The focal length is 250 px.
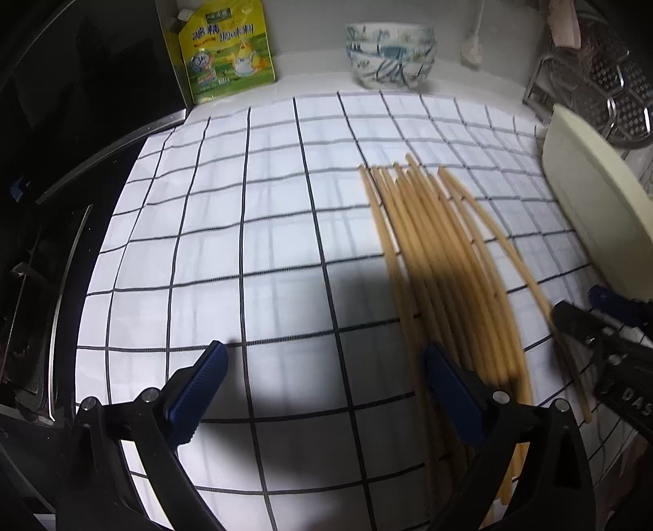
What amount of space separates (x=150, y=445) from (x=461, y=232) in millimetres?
186

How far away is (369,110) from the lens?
21.4 centimetres

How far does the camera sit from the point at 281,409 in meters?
0.105

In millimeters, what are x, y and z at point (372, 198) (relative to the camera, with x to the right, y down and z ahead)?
(32, -52, 163)

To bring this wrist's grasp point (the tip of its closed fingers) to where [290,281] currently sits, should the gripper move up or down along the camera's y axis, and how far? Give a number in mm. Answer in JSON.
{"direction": "up", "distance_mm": 31}

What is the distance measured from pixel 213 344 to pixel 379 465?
0.317 feet

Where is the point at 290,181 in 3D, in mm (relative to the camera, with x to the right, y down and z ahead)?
(-26, -67, 172)

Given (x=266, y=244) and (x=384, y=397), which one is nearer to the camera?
(x=384, y=397)

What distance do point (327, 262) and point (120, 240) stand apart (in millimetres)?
164

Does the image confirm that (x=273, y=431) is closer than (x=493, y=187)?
Yes

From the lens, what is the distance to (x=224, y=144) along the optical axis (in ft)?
0.643

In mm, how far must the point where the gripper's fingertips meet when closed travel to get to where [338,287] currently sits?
29

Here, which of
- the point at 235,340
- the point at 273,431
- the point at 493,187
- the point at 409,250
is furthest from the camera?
the point at 493,187

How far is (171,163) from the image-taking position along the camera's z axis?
0.616 ft

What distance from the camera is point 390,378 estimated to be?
0.111 meters

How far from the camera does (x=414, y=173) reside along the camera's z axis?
17.5 centimetres

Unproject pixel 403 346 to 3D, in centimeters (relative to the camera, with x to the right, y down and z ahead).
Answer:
(3.9, 3.6, 11.8)

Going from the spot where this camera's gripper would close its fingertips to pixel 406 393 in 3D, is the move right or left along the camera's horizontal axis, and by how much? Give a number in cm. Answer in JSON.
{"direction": "right", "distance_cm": 4.0}

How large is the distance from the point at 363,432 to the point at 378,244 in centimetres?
10.4

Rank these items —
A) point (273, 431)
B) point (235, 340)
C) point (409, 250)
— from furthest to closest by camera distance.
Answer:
point (409, 250) → point (235, 340) → point (273, 431)

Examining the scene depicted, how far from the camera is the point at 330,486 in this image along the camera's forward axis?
0.086 meters

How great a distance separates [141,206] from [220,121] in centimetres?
12.1

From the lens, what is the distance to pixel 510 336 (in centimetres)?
11.5

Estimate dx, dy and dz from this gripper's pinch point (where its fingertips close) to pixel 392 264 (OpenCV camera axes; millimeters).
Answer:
(38, -40, 8)

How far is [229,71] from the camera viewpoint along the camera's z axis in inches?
9.75

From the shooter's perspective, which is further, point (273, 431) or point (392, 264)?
point (392, 264)

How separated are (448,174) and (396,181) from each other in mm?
52
